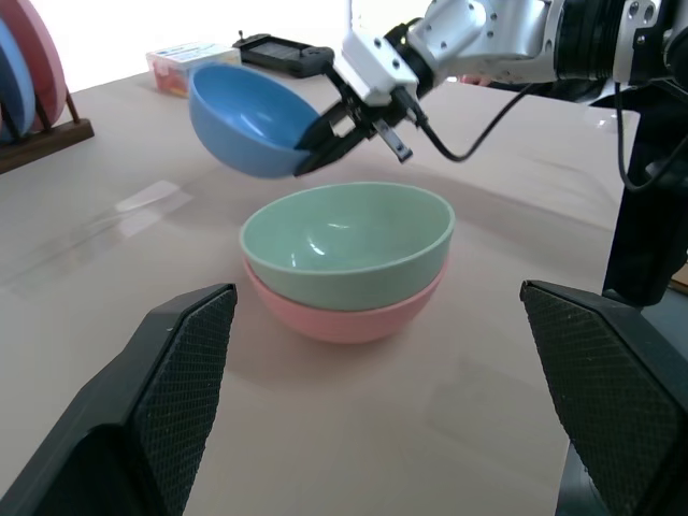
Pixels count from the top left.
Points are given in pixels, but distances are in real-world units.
Quick check: how far is point [169, 247] from point [280, 59]?
Answer: The distance separating point [169, 247] and point [280, 59] is roughly 525 millimeters.
Along the viewing direction, how far away is point [621, 405]?
Answer: Point [621, 405] appears at a camera distance of 67 millimeters.
Which object, point [169, 247] or point [367, 353], has more distance to the camera?
Answer: Of point [169, 247] and point [367, 353], the one with the larger depth is point [169, 247].
Give me the depth of point [240, 109].
Answer: In camera coordinates, point [240, 109] has a depth of 401 millimeters.
how far point [367, 353] from point [195, 340]
Answer: The 3D distance between point [367, 353] and point [195, 340] comes to 199 millimeters.
How far are point [643, 32] and point [240, 109] from each other?
Answer: The Euclidean distance from point [643, 32] to point [240, 109] measures 320 millimeters.
